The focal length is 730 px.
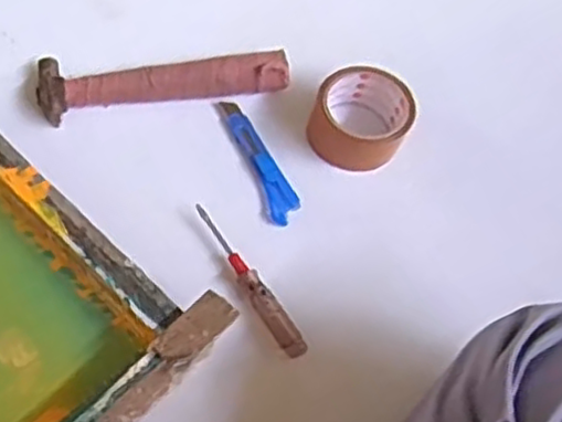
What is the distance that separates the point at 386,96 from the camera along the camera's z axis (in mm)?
778

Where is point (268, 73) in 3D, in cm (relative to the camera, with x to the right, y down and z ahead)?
(-1.7, -14.0, 77.5)

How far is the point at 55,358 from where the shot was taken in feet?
2.02

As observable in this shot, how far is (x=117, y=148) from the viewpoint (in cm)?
74.1

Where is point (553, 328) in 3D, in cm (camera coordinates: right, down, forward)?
(16.9, 7.7, 52.8)

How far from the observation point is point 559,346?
51.1cm

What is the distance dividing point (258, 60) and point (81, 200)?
0.762 feet

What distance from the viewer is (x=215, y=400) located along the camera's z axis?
64.4 centimetres

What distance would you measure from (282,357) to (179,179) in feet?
0.67

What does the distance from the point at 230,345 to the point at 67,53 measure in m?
0.39

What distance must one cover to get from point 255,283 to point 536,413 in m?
0.26

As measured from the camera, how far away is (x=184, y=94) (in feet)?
2.46

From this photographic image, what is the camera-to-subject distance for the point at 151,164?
0.74 meters

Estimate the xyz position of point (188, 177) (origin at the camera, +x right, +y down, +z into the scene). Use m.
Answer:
(-0.094, -0.034, 0.738)

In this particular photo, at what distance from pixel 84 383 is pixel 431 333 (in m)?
0.32

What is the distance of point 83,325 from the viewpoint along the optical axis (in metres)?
0.63

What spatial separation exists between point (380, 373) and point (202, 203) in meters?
0.23

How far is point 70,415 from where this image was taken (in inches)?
23.60
